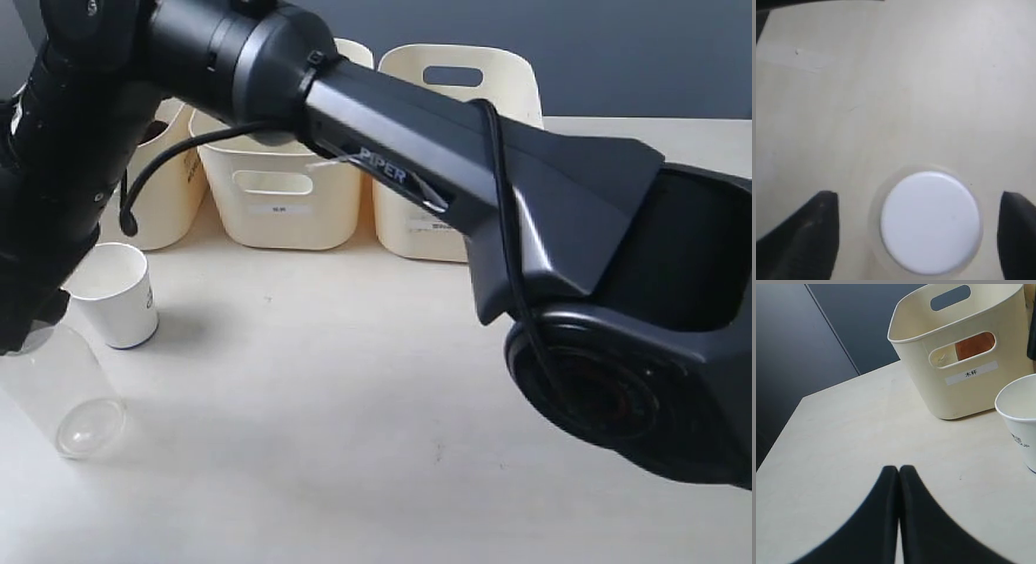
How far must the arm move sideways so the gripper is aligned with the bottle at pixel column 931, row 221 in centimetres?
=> right by 0.4 cm
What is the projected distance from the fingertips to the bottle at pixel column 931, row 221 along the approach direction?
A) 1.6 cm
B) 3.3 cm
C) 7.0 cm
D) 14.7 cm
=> A) 1.6 cm
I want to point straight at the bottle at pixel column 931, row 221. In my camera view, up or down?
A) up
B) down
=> B) down
